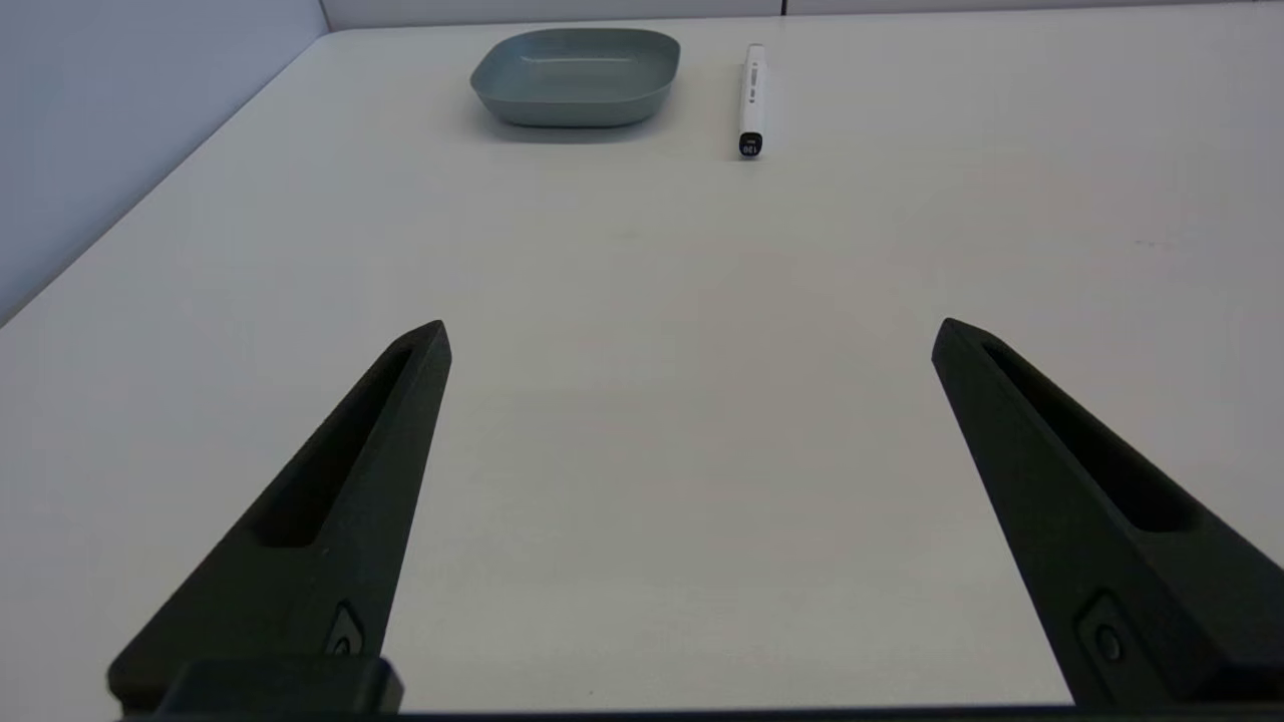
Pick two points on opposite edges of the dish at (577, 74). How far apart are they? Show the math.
Real size ≈ 13.6 cm
Opposite edges: (470, 78), (674, 78)
Apparent size = 674 - 470 = 204 px
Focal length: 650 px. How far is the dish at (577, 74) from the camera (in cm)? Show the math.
Distance from the camera = focal length * real size / apparent size = 650 * 13.6 / 204 = 43.3 cm
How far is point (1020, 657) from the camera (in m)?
0.171
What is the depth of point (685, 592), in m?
0.188
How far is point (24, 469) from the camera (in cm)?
23.0
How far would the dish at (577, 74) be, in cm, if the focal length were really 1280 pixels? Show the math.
Distance from the camera = focal length * real size / apparent size = 1280 * 13.6 / 204 = 85.3 cm
